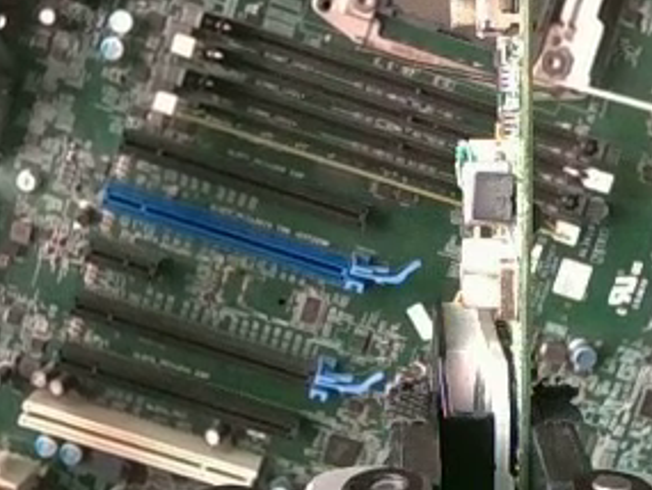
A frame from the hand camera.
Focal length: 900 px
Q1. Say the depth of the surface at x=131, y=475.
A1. 35.0 cm

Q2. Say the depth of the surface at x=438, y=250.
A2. 32.6 cm

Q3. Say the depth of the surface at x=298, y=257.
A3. 32.7 cm

